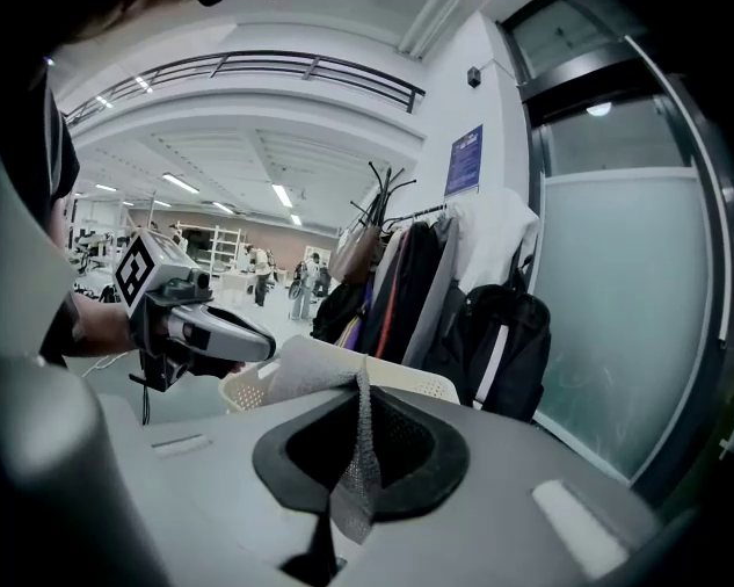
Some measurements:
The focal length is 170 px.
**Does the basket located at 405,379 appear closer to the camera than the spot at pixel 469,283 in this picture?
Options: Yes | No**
Yes

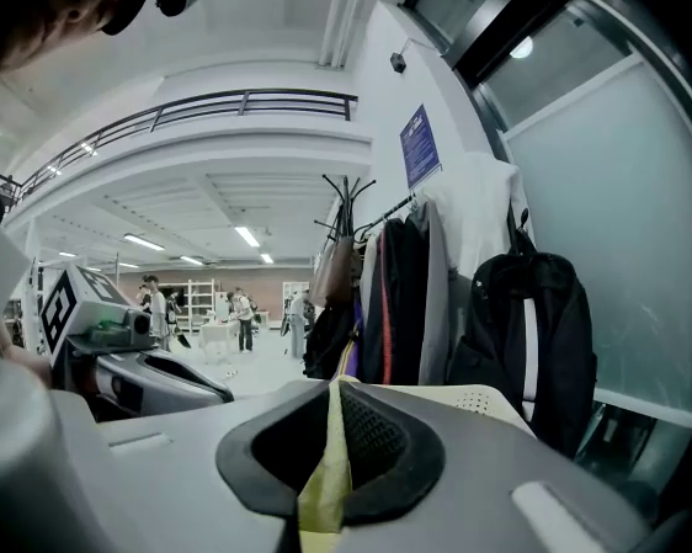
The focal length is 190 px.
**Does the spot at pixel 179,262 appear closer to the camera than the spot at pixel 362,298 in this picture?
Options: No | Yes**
No

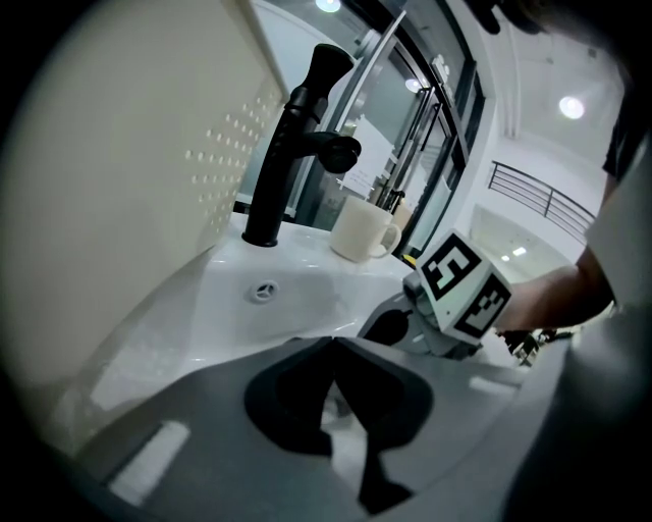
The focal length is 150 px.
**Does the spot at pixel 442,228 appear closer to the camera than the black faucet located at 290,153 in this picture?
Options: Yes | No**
No

